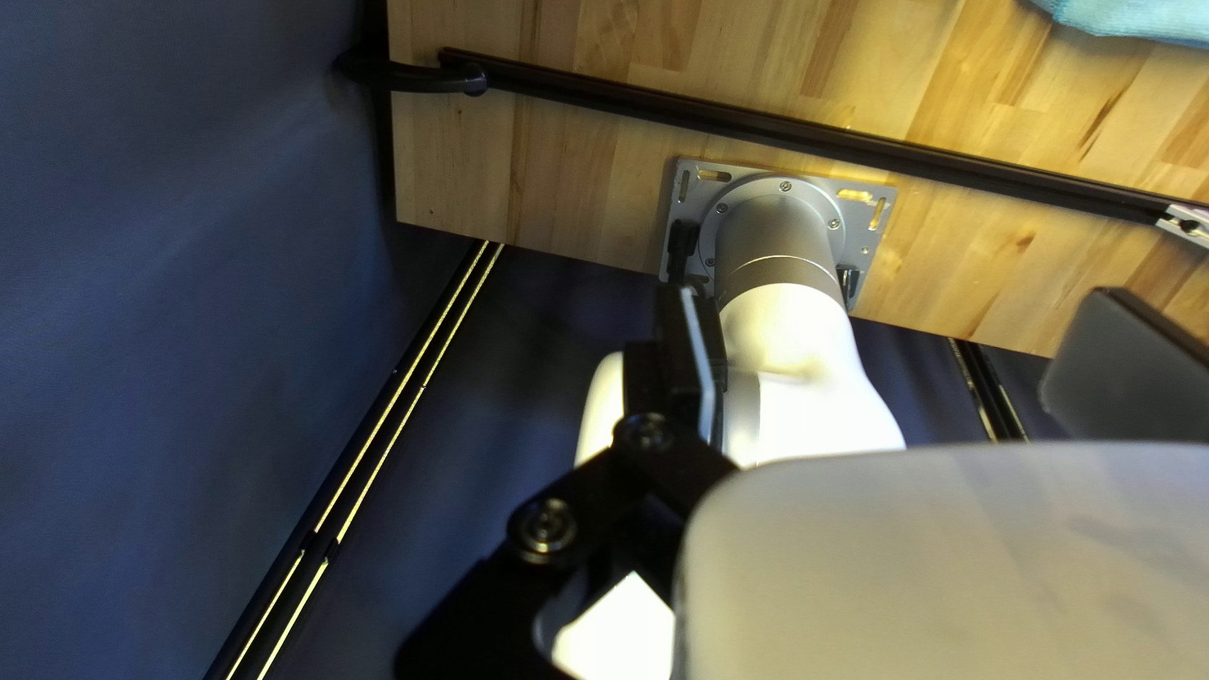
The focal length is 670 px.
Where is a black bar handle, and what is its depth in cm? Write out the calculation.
Location: (367, 69)
Edges: (334, 62), (488, 84)
Span in the image = sqrt((488 - 334)^2 + (84 - 62)^2) = 156 px
Real span ≈ 12.0 cm
Depth = focal length * real span / span in the image = 670 * 12.0 / 156 = 51.5 cm
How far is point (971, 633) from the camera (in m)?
0.060
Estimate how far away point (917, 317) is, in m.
0.616
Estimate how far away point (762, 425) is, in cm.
34.5
